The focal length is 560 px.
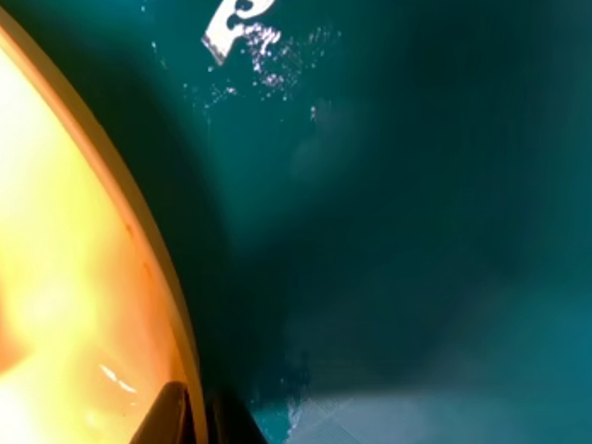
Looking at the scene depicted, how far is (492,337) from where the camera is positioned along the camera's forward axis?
3.58 inches

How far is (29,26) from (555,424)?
103 millimetres

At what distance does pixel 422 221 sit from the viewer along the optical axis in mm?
84

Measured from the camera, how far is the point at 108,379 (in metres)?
0.098

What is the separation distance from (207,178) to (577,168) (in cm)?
5.0

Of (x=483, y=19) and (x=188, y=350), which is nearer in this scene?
(x=483, y=19)

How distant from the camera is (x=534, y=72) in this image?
0.075 meters

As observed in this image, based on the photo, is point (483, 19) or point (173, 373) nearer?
point (483, 19)

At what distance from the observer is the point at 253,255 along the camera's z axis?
8.9cm

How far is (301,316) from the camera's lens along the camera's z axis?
0.303ft

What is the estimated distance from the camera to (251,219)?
8.6cm

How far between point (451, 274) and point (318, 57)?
3.7 centimetres

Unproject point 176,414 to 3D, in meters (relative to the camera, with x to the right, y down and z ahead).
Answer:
(-0.017, 0.028, 0.078)

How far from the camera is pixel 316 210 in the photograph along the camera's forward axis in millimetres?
85

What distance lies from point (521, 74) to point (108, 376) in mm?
81

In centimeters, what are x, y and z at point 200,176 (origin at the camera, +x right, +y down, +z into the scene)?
(-1.5, -0.7, 8.4)

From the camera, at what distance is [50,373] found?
99 mm

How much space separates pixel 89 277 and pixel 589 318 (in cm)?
7.7

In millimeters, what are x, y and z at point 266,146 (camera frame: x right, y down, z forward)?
(-5, -11, 81)

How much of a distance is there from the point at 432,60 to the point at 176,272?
0.051 m
